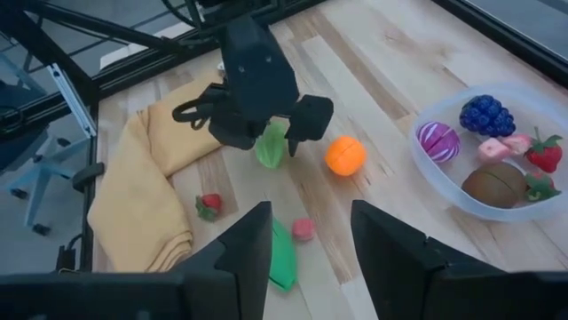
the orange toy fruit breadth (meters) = 0.051
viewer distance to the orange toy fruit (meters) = 0.373
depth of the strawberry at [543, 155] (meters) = 0.334
